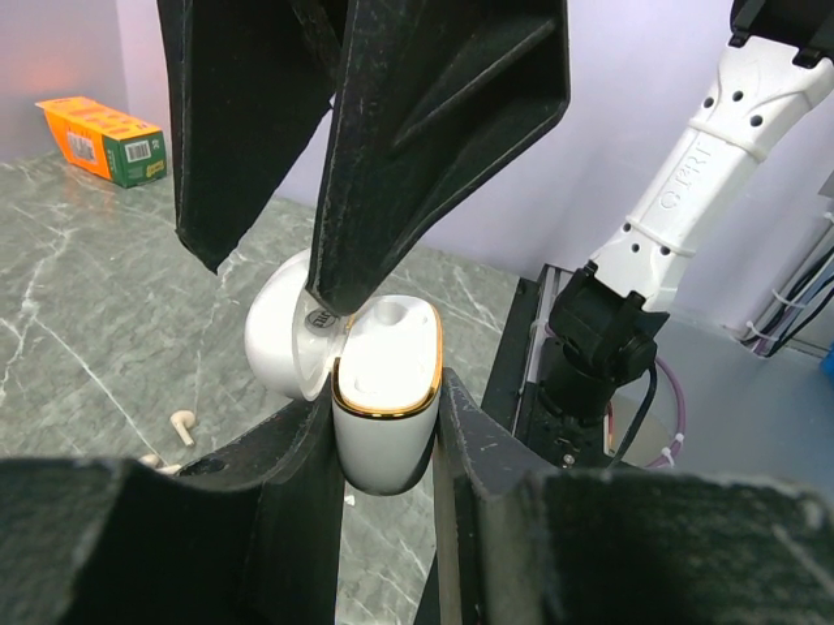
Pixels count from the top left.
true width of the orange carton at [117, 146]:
92 millimetres
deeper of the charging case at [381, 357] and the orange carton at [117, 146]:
The orange carton
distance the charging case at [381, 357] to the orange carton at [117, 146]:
698 millimetres
